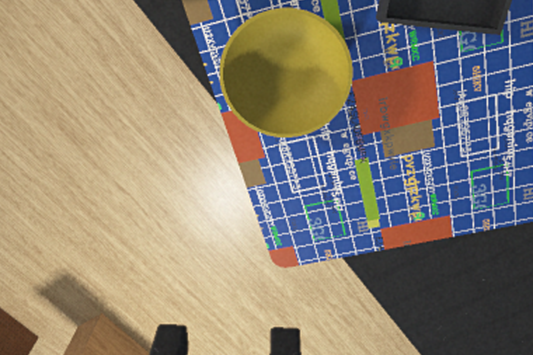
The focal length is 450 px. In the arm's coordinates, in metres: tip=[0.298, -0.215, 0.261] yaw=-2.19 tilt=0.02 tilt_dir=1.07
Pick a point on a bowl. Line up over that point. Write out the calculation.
Bowl: pixel (285, 72)
Spot straight below the gripper: (268, 57)
Error right in the picture ≈ 0.015 m
Error up in the picture ≈ -0.013 m
Picture right, in the arm's axes = (cos(yaw), sin(yaw)) = (cos(-2.19), sin(-2.19)) = (-0.580, -0.814)
Picture up, in the arm's axes = (-sin(yaw), cos(yaw)) = (0.814, -0.580)
Move = error right × picture right + error up × picture up = 0.015 × (-0.580, -0.814) + (-0.013) × (0.814, -0.580) = (-0.019, -0.005) m
Goal = tip + move = (0.298, -0.215) + (-0.019, -0.005) = (0.279, -0.220) m
Distance to move = √((-0.019)² + (-0.005)²) = 0.01965 m
Lined up already (within 0.02 m)? 0.01965 < 0.02, so yes
